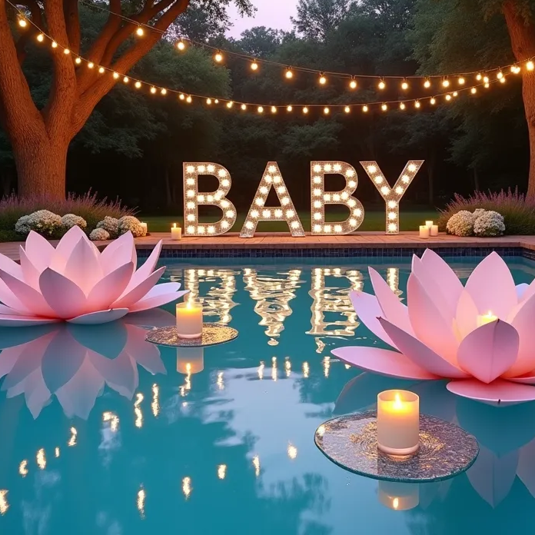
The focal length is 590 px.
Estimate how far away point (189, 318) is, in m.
4.340
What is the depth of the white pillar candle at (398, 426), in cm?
224.4
